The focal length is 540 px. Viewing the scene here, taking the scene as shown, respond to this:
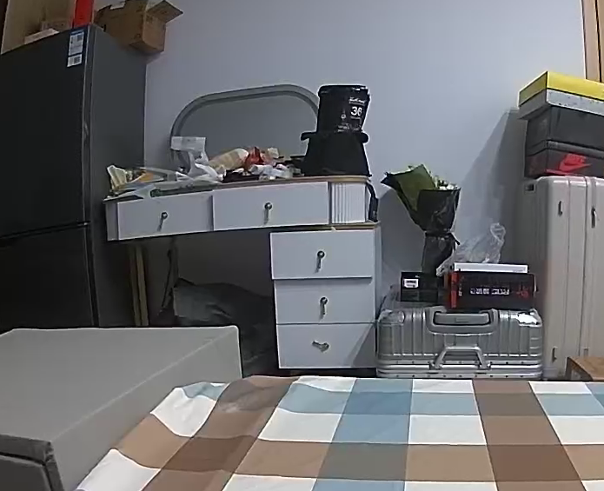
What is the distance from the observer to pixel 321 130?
69.88 inches

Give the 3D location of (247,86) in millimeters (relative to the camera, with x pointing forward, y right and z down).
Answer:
(2211, -247, -681)

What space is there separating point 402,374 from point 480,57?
52.95 inches

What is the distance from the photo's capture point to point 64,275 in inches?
74.70

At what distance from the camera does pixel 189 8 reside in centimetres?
225.0

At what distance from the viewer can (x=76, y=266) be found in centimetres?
188.1

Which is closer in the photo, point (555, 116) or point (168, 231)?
point (555, 116)

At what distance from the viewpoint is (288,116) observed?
211.5 centimetres

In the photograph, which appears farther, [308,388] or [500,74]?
[500,74]

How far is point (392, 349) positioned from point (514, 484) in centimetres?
115.7

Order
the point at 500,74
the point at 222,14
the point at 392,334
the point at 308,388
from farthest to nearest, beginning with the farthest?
1. the point at 222,14
2. the point at 500,74
3. the point at 392,334
4. the point at 308,388

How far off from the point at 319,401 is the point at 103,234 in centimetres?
164.5

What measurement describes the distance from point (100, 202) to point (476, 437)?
1817mm

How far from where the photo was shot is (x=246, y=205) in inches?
68.62

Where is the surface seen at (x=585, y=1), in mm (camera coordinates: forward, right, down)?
(1907, 1111, -1130)

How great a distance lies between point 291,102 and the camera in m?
2.111

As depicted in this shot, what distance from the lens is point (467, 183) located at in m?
2.057

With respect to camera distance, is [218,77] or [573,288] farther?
[218,77]

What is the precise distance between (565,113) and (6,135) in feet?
6.805

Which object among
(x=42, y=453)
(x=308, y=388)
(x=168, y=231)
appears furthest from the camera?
(x=168, y=231)

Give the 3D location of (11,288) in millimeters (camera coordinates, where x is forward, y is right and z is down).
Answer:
(1983, -1203, 102)

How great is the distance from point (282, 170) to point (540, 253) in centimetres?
89.2

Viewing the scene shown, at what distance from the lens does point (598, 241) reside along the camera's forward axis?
1495 mm
